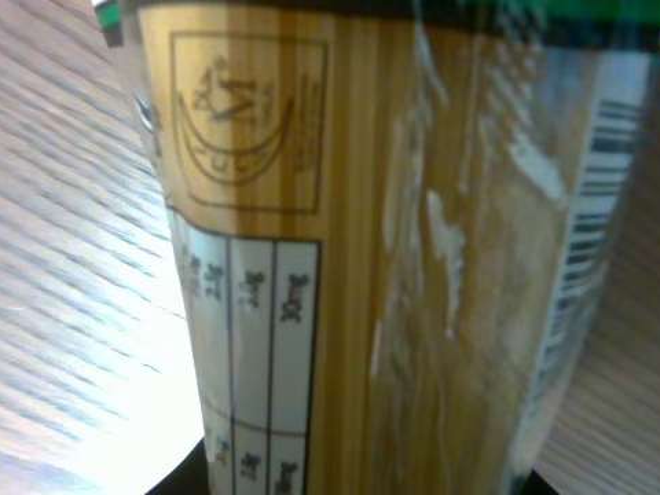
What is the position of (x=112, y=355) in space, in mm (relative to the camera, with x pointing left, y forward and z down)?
(53, 109, 26)

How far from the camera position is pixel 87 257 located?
0.099 meters

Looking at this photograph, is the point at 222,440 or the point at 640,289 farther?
the point at 640,289

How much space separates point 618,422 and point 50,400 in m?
0.146

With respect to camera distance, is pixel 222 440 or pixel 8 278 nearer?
pixel 222 440

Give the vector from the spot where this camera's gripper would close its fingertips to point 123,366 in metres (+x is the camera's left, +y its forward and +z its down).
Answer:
(0.050, 0.015, -0.005)

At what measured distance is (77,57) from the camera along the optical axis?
84mm

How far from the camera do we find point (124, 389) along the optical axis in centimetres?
11.3

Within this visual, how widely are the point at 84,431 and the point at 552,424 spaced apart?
123 millimetres

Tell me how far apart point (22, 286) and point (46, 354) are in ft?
0.061

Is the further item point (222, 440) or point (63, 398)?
point (63, 398)

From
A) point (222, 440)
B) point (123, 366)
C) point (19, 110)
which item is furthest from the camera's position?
point (123, 366)

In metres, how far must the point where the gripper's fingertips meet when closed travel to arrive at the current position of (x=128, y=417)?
0.057

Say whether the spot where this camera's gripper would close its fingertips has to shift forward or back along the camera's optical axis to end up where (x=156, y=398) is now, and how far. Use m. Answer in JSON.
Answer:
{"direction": "forward", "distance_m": 0.018}

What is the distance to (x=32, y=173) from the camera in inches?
3.63

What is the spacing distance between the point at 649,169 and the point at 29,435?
163 millimetres

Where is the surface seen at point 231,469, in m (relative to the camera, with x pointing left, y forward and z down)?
(0.014, 0.065, 0.032)

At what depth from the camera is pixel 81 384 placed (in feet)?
0.368

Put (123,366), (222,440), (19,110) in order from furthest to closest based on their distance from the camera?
(123,366) → (19,110) → (222,440)

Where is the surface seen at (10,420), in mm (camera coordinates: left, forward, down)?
(85, 117, 46)

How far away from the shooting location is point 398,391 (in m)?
0.055

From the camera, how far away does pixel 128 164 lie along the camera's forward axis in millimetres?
91

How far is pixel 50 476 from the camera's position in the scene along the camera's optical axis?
125 millimetres

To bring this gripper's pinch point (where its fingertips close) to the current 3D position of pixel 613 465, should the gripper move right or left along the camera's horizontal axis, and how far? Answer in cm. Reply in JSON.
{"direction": "right", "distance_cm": 7.7}

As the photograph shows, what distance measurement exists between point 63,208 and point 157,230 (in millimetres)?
20

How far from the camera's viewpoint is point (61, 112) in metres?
0.088
